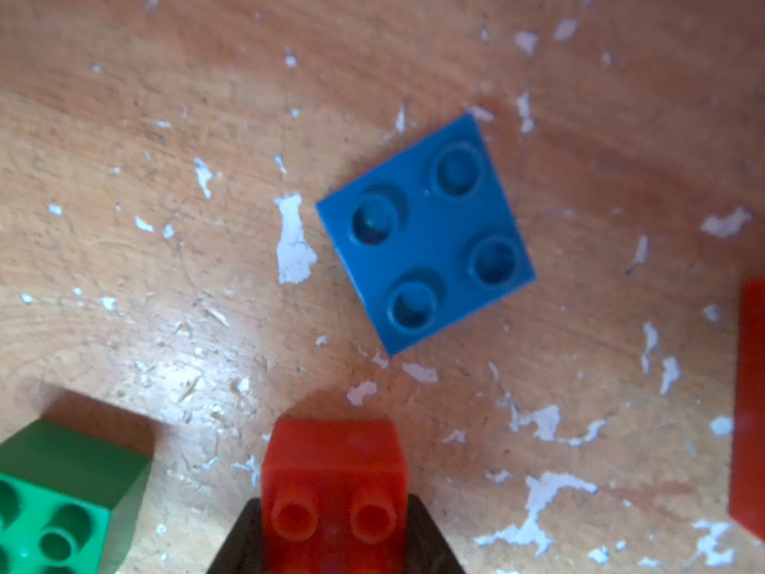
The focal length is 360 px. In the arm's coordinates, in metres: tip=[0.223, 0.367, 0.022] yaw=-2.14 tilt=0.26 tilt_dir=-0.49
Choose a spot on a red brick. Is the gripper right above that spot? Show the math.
Red brick: pixel (332, 471)
Where the gripper would land: (336, 517)
Gap right in the image ≈ -0.001 m
Gap up in the image ≈ 0.023 m
Image right, in the arm's axes = (cos(yaw), sin(yaw)) = (cos(-2.14), sin(-2.14)) = (-0.539, -0.842)
Image up, in the arm's axes = (-sin(yaw), cos(yaw)) = (0.842, -0.539)
Move = gap right × image right + gap up × image up = -0.001 × (-0.539, -0.842) + 0.023 × (0.842, -0.539) = (0.020, -0.012) m
Target = tip + move = (0.223, 0.367) + (0.020, -0.012) = (0.243, 0.355) m
Distance to move = √(0.020² + (-0.012)²) = 0.023 m
Lined up (within 0.02 m)? 0.023 ≥ 0.02, so no
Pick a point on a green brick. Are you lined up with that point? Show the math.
Green brick: pixel (52, 515)
Where the gripper would land: (336, 517)
Gap right in the image ≈ -0.063 m
Gap up in the image ≈ 0.011 m
Image right, in the arm's axes = (cos(yaw), sin(yaw)) = (cos(-2.14), sin(-2.14)) = (-0.539, -0.842)
Image up, in the arm's axes = (-sin(yaw), cos(yaw)) = (0.842, -0.539)
Move = gap right × image right + gap up × image up = -0.063 × (-0.539, -0.842) + 0.011 × (0.842, -0.539) = (0.043, 0.047) m
Target = tip + move = (0.223, 0.367) + (0.043, 0.047) = (0.266, 0.414) m
Distance to move = √(0.043² + 0.047²) = 0.064 m
Lined up (within 0.02 m)? 0.064 ≥ 0.02, so no
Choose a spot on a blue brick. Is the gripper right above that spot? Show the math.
Blue brick: pixel (425, 236)
Where the gripper would land: (336, 517)
Gap right in the image ≈ 0.016 m
Gap up in the image ≈ 0.067 m
Image right, in the arm's axes = (cos(yaw), sin(yaw)) = (cos(-2.14), sin(-2.14)) = (-0.539, -0.842)
Image up, in the arm's axes = (-sin(yaw), cos(yaw)) = (0.842, -0.539)
Move = gap right × image right + gap up × image up = 0.016 × (-0.539, -0.842) + 0.067 × (0.842, -0.539) = (0.048, -0.050) m
Target = tip + move = (0.223, 0.367) + (0.048, -0.050) = (0.271, 0.317) m
Distance to move = √(0.048² + (-0.050)²) = 0.069 m
Lined up (within 0.02 m)? 0.069 ≥ 0.02, so no
